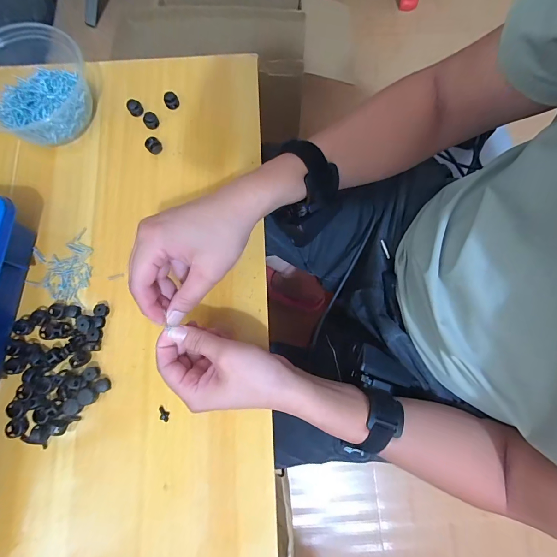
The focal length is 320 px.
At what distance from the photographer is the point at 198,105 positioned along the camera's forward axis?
39.3 centimetres

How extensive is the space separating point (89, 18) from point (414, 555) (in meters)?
1.804

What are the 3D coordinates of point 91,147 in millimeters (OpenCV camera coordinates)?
(-231, -163, 391)

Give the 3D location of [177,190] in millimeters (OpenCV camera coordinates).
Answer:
(-119, -105, 374)

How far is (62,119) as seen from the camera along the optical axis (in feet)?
1.191

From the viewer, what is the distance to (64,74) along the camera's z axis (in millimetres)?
374

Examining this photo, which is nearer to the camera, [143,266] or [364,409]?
[143,266]

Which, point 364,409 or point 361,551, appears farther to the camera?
point 361,551

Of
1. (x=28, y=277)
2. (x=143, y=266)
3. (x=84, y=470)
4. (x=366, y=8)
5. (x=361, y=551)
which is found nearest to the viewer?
(x=143, y=266)

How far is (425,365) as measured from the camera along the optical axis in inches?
13.95

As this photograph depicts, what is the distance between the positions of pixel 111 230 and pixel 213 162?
0.142 meters

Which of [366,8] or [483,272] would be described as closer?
[483,272]

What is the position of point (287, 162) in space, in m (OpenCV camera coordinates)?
(0.008, -0.104, 0.285)

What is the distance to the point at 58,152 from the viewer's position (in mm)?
396

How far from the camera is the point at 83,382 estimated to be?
1.039 ft

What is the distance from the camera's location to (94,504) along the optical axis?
12.00 inches

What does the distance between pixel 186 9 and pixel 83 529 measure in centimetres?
81.8

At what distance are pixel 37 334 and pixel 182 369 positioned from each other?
0.589 ft

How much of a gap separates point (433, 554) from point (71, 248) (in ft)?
3.182

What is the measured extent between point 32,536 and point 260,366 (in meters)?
0.285

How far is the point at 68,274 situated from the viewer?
0.350 metres

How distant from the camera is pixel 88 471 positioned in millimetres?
312

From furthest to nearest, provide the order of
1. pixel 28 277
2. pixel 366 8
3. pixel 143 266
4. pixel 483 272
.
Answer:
pixel 366 8
pixel 28 277
pixel 483 272
pixel 143 266
